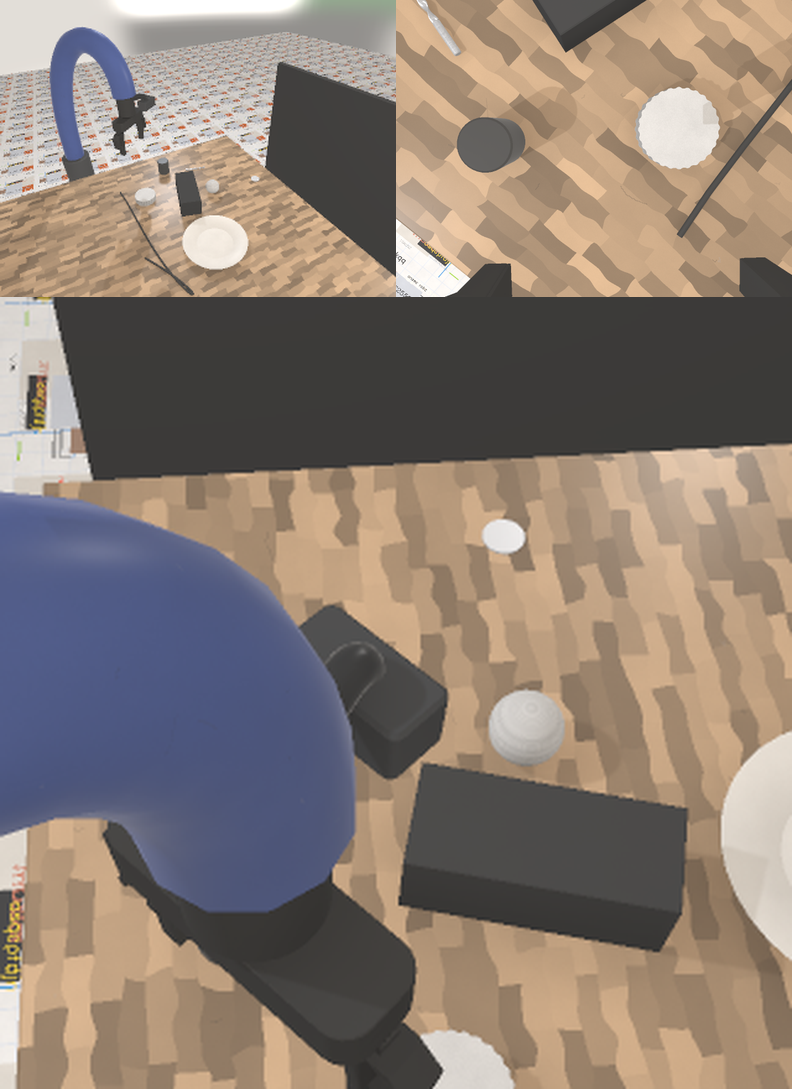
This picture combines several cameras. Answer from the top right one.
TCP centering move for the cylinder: left by 7.7 cm and up by 4.3 cm
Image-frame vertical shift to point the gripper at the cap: up
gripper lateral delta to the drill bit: left by 12.3 cm
